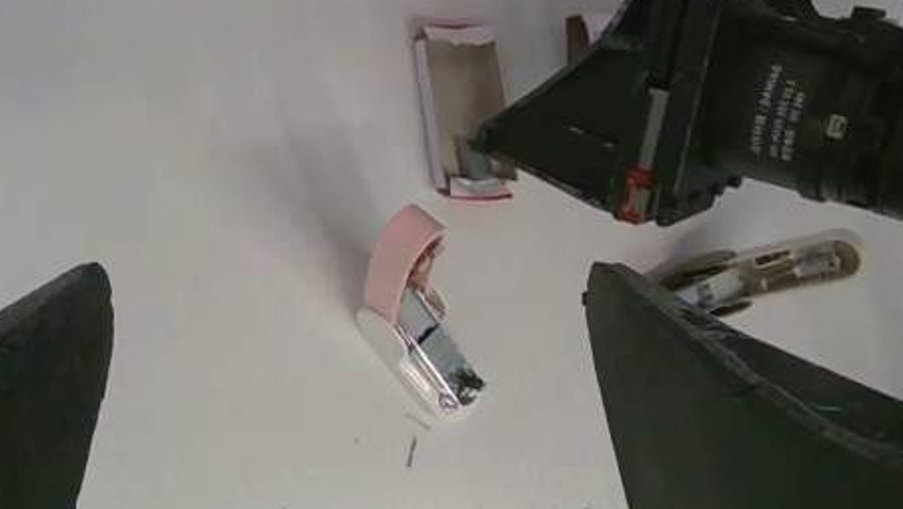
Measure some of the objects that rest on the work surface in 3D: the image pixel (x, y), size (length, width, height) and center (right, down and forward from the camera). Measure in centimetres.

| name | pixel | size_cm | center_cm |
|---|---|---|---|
| pink stapler | [401, 317] | [8.8, 3.0, 6.9] | [-0.9, 2.5, 32.8] |

